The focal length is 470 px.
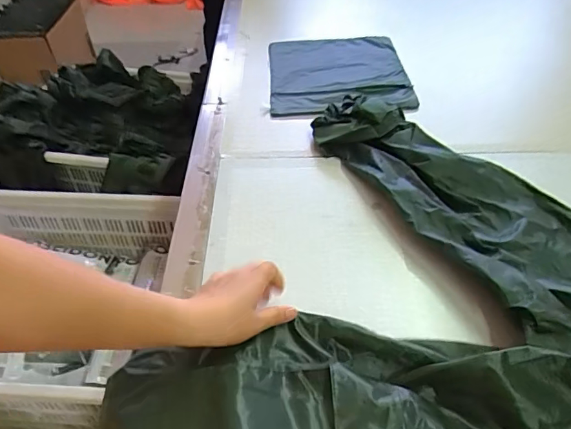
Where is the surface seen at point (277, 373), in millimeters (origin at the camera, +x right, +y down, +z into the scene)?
(-8, 154, 458)

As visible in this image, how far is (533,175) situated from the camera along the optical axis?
0.753 m

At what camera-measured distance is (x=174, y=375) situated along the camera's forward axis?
1.486 ft

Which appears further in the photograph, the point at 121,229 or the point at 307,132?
the point at 121,229

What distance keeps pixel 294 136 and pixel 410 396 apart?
47.4 cm

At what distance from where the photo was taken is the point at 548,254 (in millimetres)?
585

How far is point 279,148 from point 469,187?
300mm

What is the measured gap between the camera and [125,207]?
1.309 metres

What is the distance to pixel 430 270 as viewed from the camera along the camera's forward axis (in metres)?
0.611

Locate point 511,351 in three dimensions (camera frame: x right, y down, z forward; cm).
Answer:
(21.4, 13.0, 44.5)

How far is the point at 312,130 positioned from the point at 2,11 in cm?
197.3

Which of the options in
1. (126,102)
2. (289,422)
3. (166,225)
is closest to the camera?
(289,422)

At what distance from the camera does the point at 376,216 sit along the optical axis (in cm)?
66.8

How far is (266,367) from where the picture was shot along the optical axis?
458 millimetres

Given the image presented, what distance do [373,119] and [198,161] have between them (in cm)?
28.4

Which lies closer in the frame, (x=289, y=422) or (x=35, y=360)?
(x=289, y=422)

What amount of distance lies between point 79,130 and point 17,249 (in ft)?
4.868

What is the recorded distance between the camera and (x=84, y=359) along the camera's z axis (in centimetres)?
114.0

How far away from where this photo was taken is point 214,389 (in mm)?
434

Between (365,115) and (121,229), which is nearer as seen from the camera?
(365,115)

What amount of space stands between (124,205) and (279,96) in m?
0.632

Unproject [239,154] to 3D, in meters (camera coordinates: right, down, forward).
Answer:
(-0.076, -0.098, 0.773)

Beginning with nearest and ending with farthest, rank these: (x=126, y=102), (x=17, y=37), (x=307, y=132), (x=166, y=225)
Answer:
1. (x=307, y=132)
2. (x=166, y=225)
3. (x=126, y=102)
4. (x=17, y=37)
